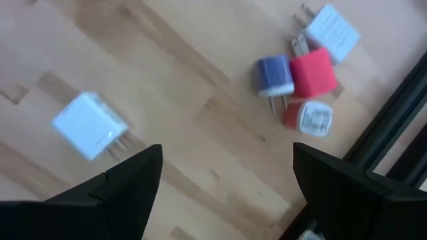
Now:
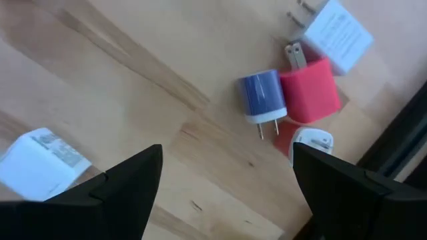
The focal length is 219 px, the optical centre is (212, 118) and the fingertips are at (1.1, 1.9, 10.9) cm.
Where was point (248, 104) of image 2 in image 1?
[261, 80]
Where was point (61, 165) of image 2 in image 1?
[109, 121]
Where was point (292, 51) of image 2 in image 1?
[297, 42]
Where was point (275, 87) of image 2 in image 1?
[284, 67]
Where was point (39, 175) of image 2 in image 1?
[91, 127]
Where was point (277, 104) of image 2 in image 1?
[286, 80]
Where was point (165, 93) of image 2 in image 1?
[193, 73]
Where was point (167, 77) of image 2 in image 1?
[197, 60]
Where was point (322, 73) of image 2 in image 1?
[322, 58]
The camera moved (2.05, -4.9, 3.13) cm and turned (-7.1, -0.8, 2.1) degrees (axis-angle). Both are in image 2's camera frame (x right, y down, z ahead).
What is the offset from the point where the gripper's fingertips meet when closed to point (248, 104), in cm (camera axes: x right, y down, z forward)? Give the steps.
Match in image 1: (261, 80)
Lens distortion: small
Corrected for the turn = (261, 80) rotated by (7.1, 0.8, -2.1) degrees = (264, 49)
Disparity in y = 49 - 104 = -55 px
Pixels from centre = 49 - 118 = -69 px
Depth = (focal length * move down - pixels from centre * move ahead) / disparity = (219 * (-4.9) - (-69) * 3.13) / (-55) = (-1073.1 - (-215.97)) / (-55) = -857.13 / (-55) = 15.6 cm
Right of the camera = (x - centre x) * depth / focal length = (248 - 212) * 15.6 / 219 = 2.6 cm
Down from the camera = (y - centre y) * depth / focal length = (104 - 118) * 15.6 / 219 = -1.0 cm
Offset = (right, down, depth) - fingertips = (2.6, -1.0, 15.6) - (1.1, 1.9, 10.9) = (1.5, -2.9, 4.7) cm
Would closing now pinch that exact spot? no
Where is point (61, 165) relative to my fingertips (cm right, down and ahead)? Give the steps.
Match in image 1: (109, 121)
Lens distortion: small
Corrected for the turn = (109, 121) rotated by (7.1, 0.8, -2.1) degrees = (112, 98)
Disparity in y = 98 - 165 = -67 px
Pixels from centre = 98 - 118 = -20 px
Depth = (focal length * move down - pixels from centre * move ahead) / disparity = (219 * (-4.9) - (-20) * 3.13) / (-67) = (-1073.1 - (-62.6)) / (-67) = -1010.5 / (-67) = 15.1 cm
Right of the camera: about -10.6 cm
Down from the camera: about 3.3 cm
Offset = (right, down, depth) - fingertips = (-10.6, 3.3, 15.1) - (1.1, 1.9, 10.9) = (-11.7, 1.4, 4.2) cm
Would closing now pinch that exact spot? no
